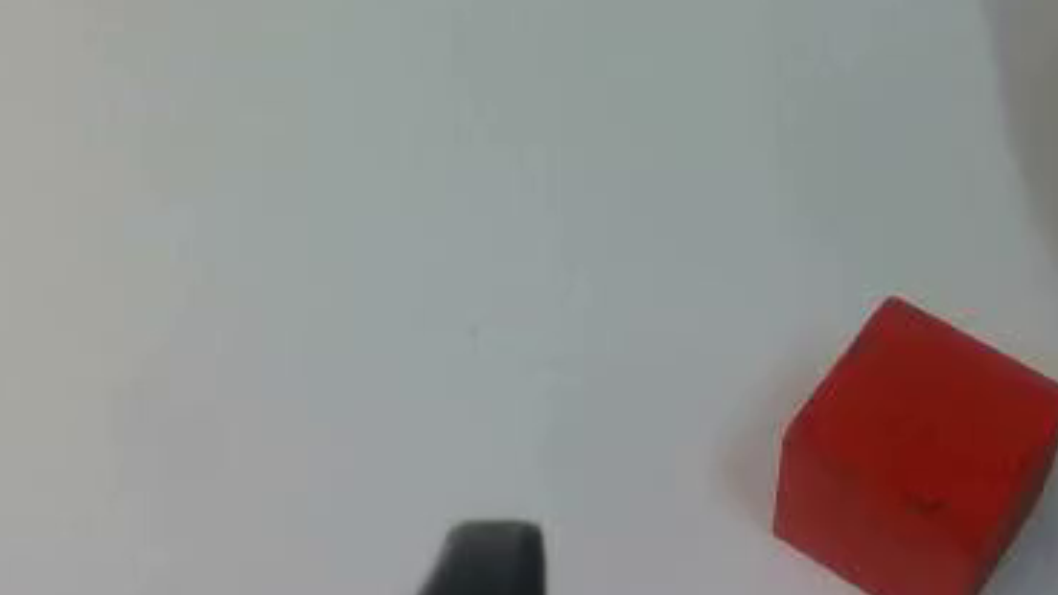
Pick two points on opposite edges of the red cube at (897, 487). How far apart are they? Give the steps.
Physical size ≈ 6.4 cm
Edge pixels: (842, 576), (985, 347)
Size in pixels = √((985 − 842)² + (576 − 347)²) = 270 px
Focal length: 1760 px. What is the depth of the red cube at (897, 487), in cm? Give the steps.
Distance from the camera = focal length × physical size ÷ size in pixels = 1760 × 6.4 ÷ 270 = 41.7 cm
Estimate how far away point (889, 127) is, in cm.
51.5
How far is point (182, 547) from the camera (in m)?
0.43
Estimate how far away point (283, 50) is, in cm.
53.9
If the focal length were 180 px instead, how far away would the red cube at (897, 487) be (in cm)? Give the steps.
Distance from the camera = focal length × physical size ÷ size in pixels = 180 × 6.4 ÷ 270 = 4.3 cm
